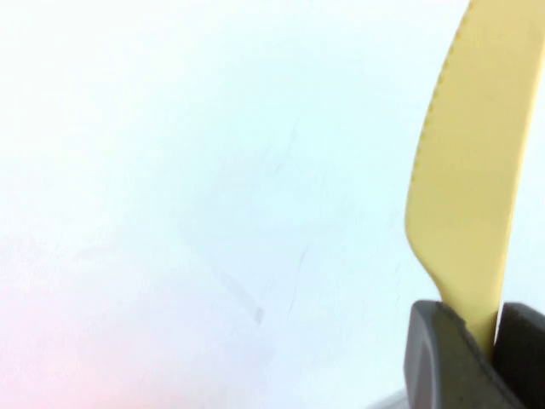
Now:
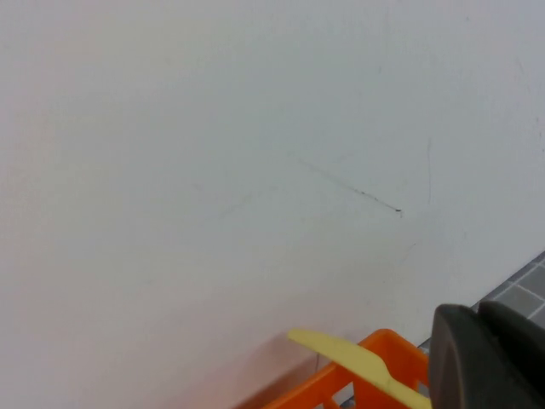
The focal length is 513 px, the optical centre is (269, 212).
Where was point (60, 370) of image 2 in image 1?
out of view
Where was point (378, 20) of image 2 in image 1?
[293, 119]
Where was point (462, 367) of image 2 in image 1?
on the gripper
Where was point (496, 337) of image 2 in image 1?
on the gripper
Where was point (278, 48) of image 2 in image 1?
[199, 106]
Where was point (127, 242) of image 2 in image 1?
out of view
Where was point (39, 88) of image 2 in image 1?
out of view
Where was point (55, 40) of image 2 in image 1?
out of view
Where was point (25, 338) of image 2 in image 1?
out of view
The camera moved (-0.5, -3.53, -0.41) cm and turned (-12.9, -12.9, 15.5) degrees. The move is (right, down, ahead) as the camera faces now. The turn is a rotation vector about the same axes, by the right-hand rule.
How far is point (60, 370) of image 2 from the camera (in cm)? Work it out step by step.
Same point in image 1: out of view, so can't triangulate
Depth ≈ 31.8 cm
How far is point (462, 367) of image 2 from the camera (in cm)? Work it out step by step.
Same point in image 1: it moves with the camera, so can't triangulate
Depth ≈ 8.4 cm
